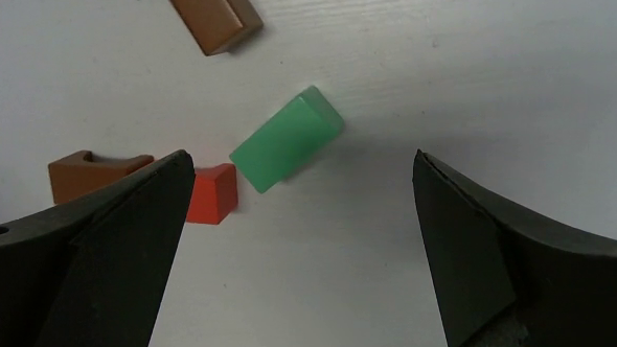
Q1. To nudge the small red block seen at (x=213, y=200) with the gripper, which way should the gripper head, left or right, from the camera's view?
A1. left

Q2. If the green block seen at (x=306, y=123)'s image x-coordinate (increasing rightward) were mistakenly reported using the small red block seen at (x=213, y=200)'s, would the value be too large or too small?
A2. too small

